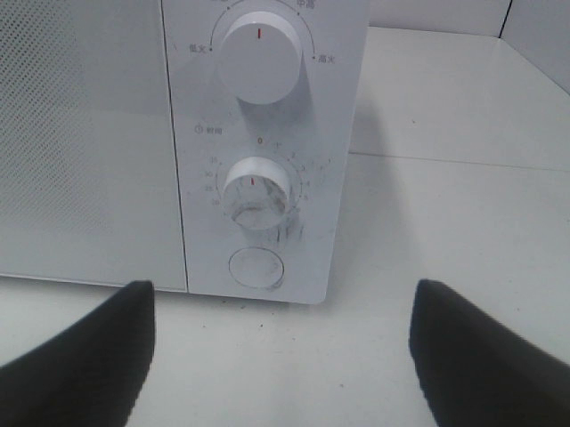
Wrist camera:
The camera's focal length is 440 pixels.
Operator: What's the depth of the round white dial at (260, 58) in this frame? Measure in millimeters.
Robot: 195 mm
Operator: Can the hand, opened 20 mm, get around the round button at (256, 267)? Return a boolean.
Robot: false
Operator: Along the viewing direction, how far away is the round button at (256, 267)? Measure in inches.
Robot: 11.3 in
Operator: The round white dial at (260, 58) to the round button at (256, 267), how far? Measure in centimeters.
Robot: 14.0 cm
